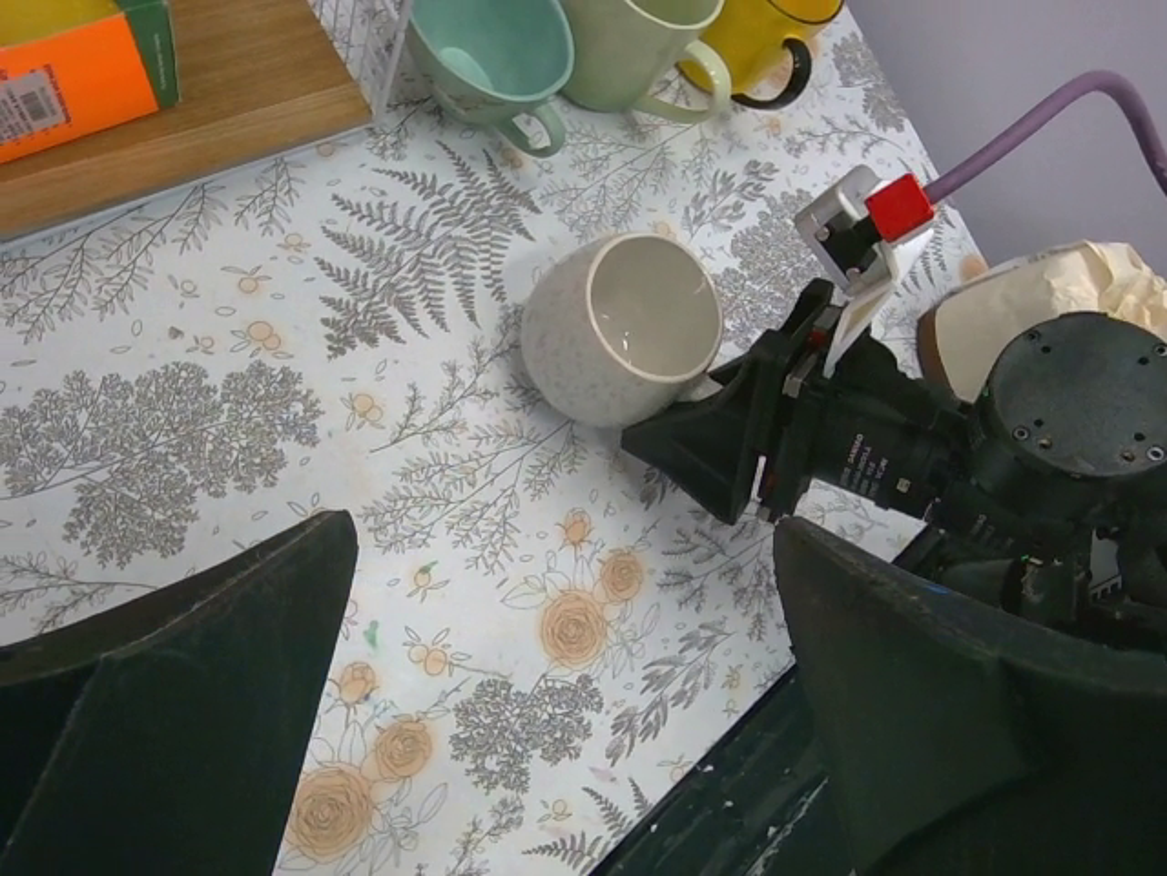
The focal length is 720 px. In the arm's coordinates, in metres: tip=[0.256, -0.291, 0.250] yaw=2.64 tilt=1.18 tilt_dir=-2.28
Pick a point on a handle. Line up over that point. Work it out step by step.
Handle: pixel (699, 53)
Spot straight below the gripper: (357, 583)
Gap right in the image: about 0.147 m
Gap up in the image: about 0.292 m
Image right, in the arm's axes = (cos(yaw), sin(yaw)) = (cos(2.64), sin(2.64)) = (-0.877, 0.481)
Image up, in the arm's axes = (-sin(yaw), cos(yaw)) = (-0.481, -0.877)
Move = gap right * image right + gap up * image up = 0.147 * (-0.877, 0.481) + 0.292 * (-0.481, -0.877) = (-0.269, -0.185) m
New position = tip + move = (0.256, -0.291) + (-0.269, -0.185) = (-0.013, -0.476) m
Distance to move = sqrt((-0.269)^2 + (-0.185)^2) = 0.326 m
Lined up before the move (within 0.02 m)? 0.326 >= 0.02, so no
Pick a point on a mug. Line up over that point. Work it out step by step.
Mug: pixel (622, 320)
Spot straight below the gripper: (357, 583)
Gap right in the image: about 0.122 m
Gap up in the image: about 0.143 m
Image right, in the arm's axes = (cos(yaw), sin(yaw)) = (cos(2.64), sin(2.64)) = (-0.877, 0.481)
Image up, in the arm's axes = (-sin(yaw), cos(yaw)) = (-0.481, -0.877)
Move = gap right * image right + gap up * image up = 0.122 * (-0.877, 0.481) + 0.143 * (-0.481, -0.877) = (-0.176, -0.067) m
New position = tip + move = (0.256, -0.291) + (-0.176, -0.067) = (0.080, -0.358) m
Distance to move = sqrt((-0.176)^2 + (-0.067)^2) = 0.188 m
Lined up before the move (within 0.02 m)? 0.188 >= 0.02, so no
